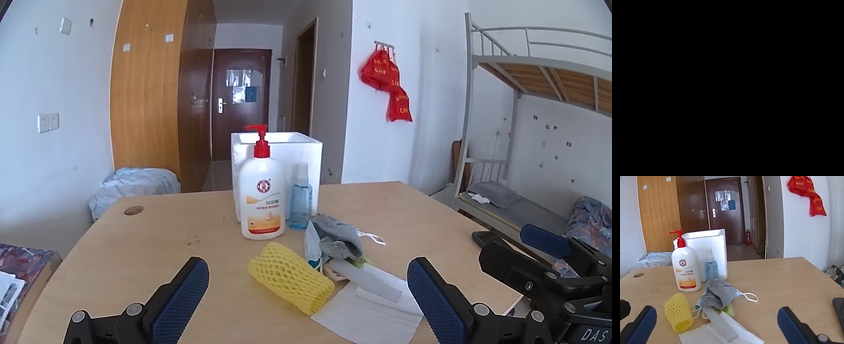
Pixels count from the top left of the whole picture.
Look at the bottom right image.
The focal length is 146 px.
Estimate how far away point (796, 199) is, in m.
1.423
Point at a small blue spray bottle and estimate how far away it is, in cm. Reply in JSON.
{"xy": [710, 267], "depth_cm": 45.5}
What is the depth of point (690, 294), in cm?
45.0
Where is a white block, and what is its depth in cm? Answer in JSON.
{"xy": [720, 323], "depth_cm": 29.0}
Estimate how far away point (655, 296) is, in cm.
45.3
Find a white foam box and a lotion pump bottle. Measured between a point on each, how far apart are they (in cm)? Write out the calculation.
White foam box: at (710, 251), depth ≈ 44.9 cm
Lotion pump bottle: at (684, 267), depth ≈ 43.3 cm
Gap in the image plane ≈ 9.3 cm
Depth gap = 44.9 - 43.3 = 1.6 cm
Total distance = √(gap in the image plane² + depth gap²) = √(9.3² + 1.6²) = 9.4 cm
